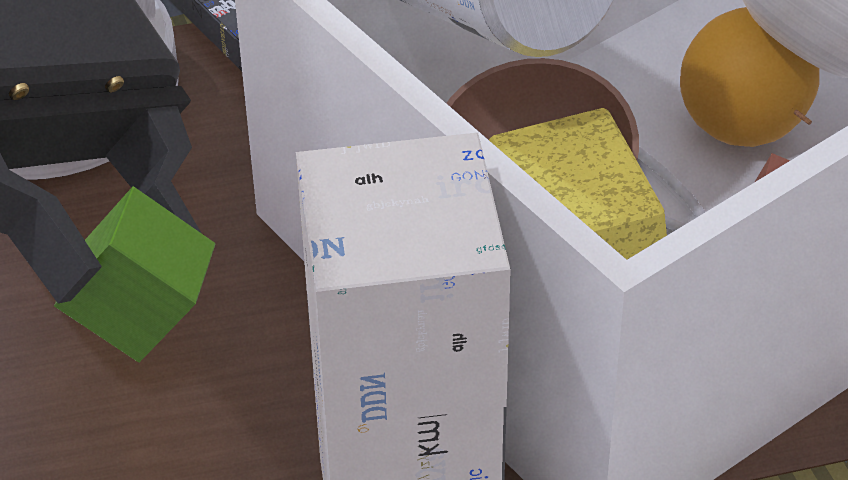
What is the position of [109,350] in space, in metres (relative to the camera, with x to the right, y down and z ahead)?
(-0.148, 0.052, 0.960)

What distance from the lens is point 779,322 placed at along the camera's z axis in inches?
33.54

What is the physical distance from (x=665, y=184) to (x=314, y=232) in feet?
1.069

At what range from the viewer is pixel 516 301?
0.829 metres

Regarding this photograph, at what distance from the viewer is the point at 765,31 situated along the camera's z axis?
1000mm

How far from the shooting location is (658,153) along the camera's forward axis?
1.041 m

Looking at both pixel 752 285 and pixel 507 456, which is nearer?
pixel 752 285

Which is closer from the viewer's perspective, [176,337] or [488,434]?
[488,434]

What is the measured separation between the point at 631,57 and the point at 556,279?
326mm

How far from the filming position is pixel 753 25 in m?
1.002

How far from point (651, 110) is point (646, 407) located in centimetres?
27.9

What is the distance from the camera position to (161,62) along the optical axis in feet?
1.752

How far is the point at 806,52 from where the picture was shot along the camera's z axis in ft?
3.116

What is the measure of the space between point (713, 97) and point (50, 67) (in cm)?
55.6

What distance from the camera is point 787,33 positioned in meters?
0.946

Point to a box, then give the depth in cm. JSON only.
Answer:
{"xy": [406, 309], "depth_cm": 73.9}

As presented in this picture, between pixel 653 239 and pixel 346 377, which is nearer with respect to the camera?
pixel 346 377

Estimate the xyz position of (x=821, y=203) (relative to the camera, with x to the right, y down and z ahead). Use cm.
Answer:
(15.8, -1.4, 81.2)
